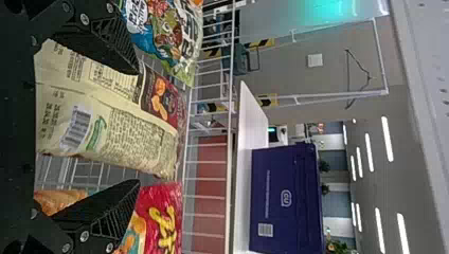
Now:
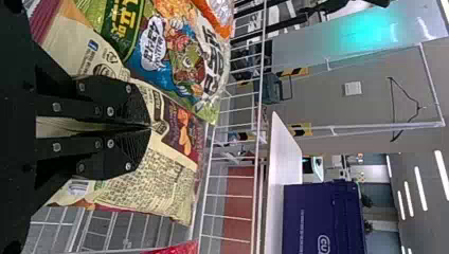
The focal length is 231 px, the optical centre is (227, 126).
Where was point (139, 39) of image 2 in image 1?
[124, 2]
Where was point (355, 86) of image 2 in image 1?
[317, 58]
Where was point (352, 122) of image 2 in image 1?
[313, 92]
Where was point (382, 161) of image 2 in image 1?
[339, 130]
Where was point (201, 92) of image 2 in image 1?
[179, 56]
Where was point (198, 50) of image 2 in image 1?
[176, 16]
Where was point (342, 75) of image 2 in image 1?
[305, 47]
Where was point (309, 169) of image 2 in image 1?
[275, 138]
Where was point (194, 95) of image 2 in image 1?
[173, 58]
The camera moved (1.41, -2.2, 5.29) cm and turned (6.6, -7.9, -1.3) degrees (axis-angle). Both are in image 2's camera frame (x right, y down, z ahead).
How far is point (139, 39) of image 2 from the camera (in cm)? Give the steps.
Same point in image 1: (124, 2)
Lens distortion: small
Without the rotation = (124, 2) rotated by (-6.6, 7.9, 1.3) degrees = (167, 38)
Disparity in x = 167 − 139 = 28 px
Pixels from centre = 167 − 227 = -60 px
Depth = (focal length × move right − pixels from centre × move ahead) ÷ disparity = (231 × 1.41 − (-60) × 5.29) ÷ 28 = (325.71 − (-317.4)) ÷ 28 = 643.11 ÷ 28 = 23.0 cm
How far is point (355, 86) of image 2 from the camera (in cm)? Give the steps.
Same point in image 1: (317, 58)
Lens distortion: small
Without the rotation = (317, 58) rotated by (-6.6, 7.9, 1.3) degrees = (354, 85)
Disparity in x = 354 − 355 = -1 px, too small to triangulate
Estimated depth ≈ 199.6 cm
